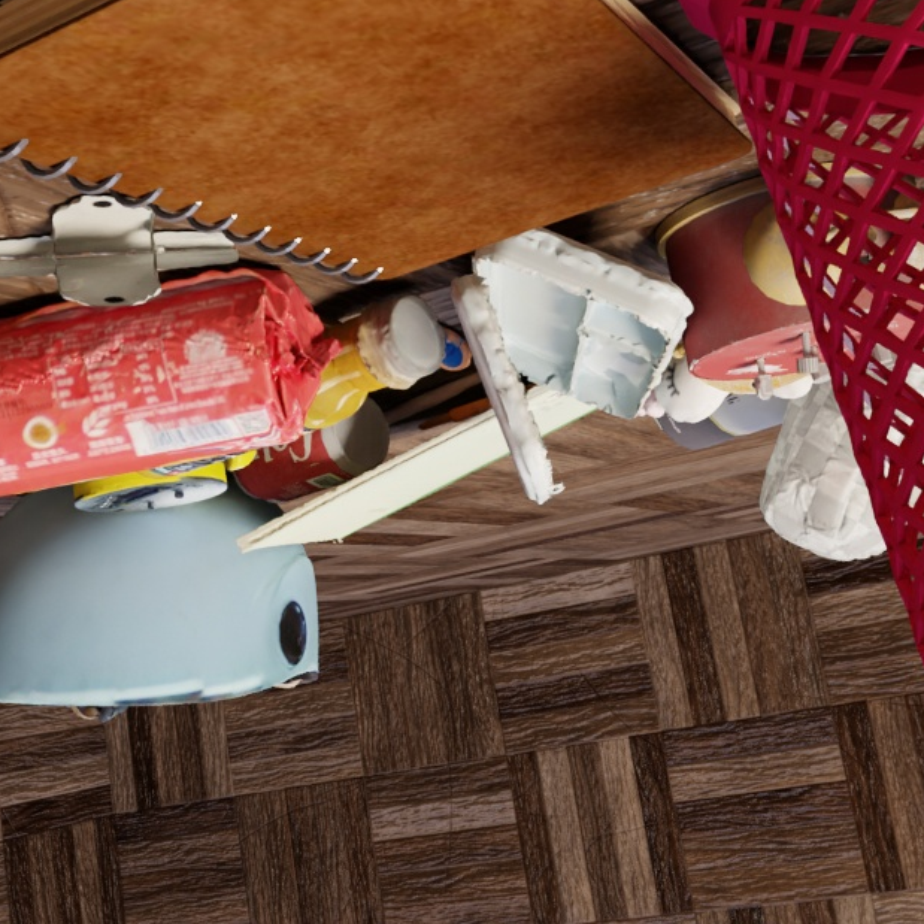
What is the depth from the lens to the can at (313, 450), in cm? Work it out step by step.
Opposite edges: (247, 493), (388, 422)
True span parallel to the image plane: about 9.6 cm
Span in the image = sqrt((388 - 247)^2 + (493 - 422)^2) = 158 px
Focal length: about 1370 px
Distance = focal length * true span / span in the image = 1370 * 9.6 / 158 = 83.2 cm
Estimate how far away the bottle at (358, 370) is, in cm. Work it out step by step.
Opposite edges: (154, 473), (450, 339)
True span parallel to the image plane: about 15.7 cm
Span in the image = sqrt((450 - 154)^2 + (473 - 339)^2) = 325 px
Distance = focal length * true span / span in the image = 1370 * 15.7 / 325 = 66.2 cm
